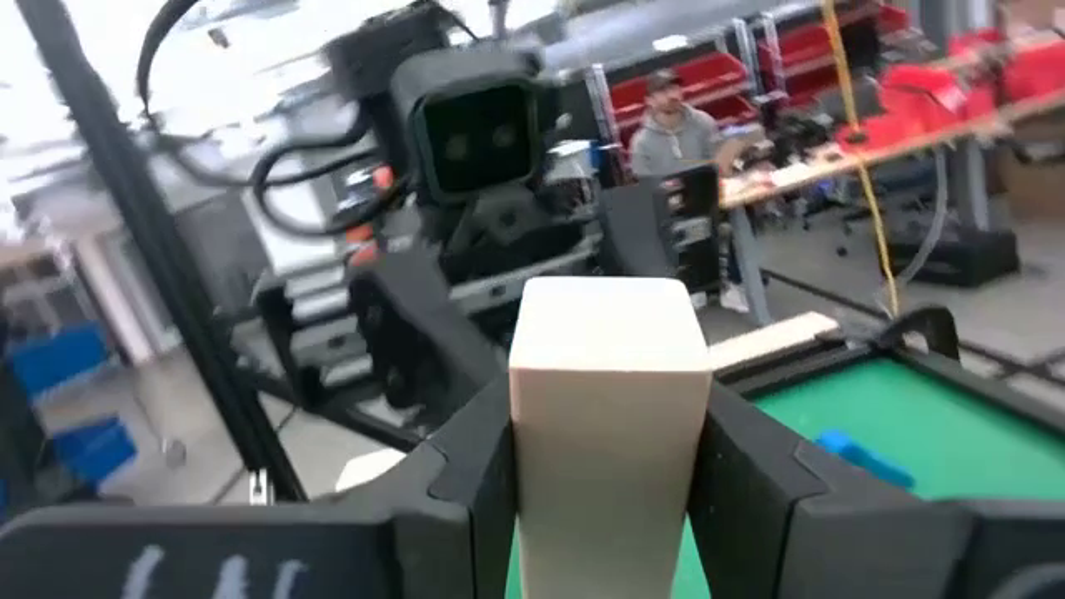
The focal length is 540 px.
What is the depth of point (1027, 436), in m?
0.450
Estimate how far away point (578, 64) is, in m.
4.462
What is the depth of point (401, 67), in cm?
22.1
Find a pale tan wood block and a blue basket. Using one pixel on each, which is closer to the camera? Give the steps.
Pale tan wood block: at (608, 350), depth: about 8.5 cm
Blue basket: at (94, 446), depth: about 248.4 cm
Compare the depths: 8.5 < 248.4
Answer: pale tan wood block
